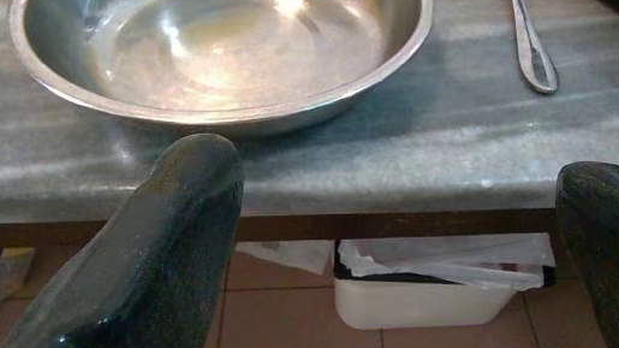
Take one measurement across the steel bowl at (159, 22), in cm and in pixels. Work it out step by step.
Real size ≈ 15.2 cm
Edge pixels: (10, 22), (430, 22)
Size in pixels = 430 − 10 = 420 px
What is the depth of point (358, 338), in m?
0.81
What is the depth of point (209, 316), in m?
0.08
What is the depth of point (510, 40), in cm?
24.1
